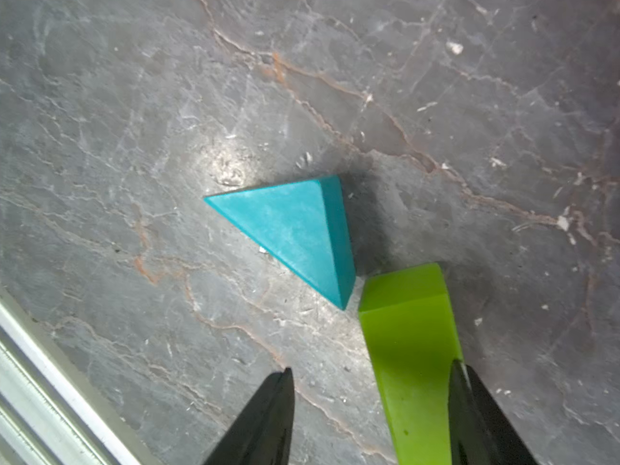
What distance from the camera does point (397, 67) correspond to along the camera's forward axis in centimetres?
11.3

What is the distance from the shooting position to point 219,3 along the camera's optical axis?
0.417 feet

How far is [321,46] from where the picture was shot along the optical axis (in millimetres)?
120

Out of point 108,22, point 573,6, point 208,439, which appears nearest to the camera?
point 573,6

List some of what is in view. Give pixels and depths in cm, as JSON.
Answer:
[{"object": "green cuboid", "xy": [409, 366], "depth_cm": 10.1}]

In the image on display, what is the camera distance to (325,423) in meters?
0.152

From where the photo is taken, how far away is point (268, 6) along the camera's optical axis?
0.401ft

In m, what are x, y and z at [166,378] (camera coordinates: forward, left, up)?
(0.170, 0.067, -0.065)

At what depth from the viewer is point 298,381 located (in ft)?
0.495

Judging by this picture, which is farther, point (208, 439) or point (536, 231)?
point (208, 439)

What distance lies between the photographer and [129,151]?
151 millimetres

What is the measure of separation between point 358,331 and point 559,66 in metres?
0.122

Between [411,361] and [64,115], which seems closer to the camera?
[411,361]

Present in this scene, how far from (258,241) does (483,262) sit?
0.086 meters

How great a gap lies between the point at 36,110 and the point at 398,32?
15.9 centimetres

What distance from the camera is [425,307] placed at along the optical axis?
0.317 feet

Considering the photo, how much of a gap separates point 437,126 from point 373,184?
1.25 inches

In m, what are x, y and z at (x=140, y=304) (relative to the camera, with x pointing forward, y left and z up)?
(0.165, 0.076, -0.030)
